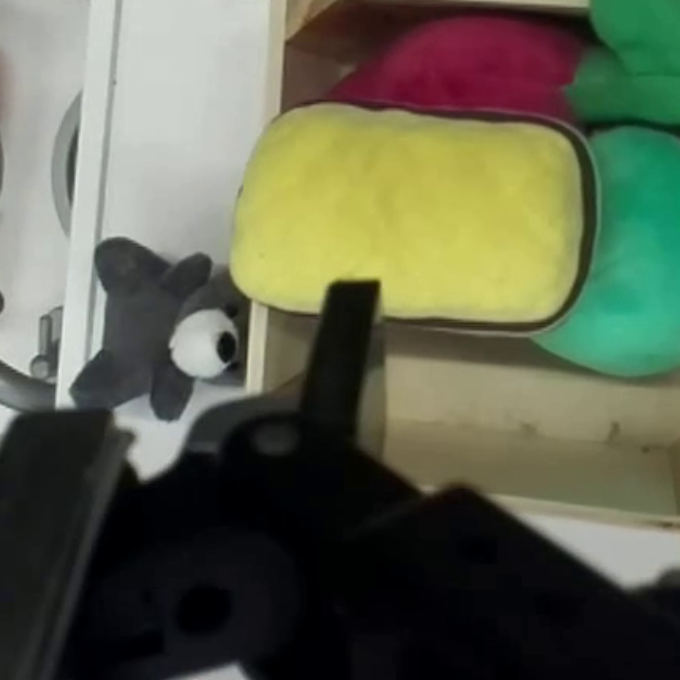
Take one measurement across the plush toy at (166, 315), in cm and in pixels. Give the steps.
Physical span ≈ 4.1 cm
Edge pixels: (150, 402), (176, 263)
Span in pixels = √((176 − 150)² + (402 − 263)²) = 141 px
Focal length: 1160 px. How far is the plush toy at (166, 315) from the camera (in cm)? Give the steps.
Distance = focal length × physical span ÷ span in pixels = 1160 × 4.1 ÷ 141 = 33.7 cm
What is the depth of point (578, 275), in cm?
26.1
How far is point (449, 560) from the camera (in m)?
0.089
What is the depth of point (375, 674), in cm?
9.6
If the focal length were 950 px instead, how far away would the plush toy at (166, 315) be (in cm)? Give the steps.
Distance = focal length × physical span ÷ span in pixels = 950 × 4.1 ÷ 141 = 27.6 cm
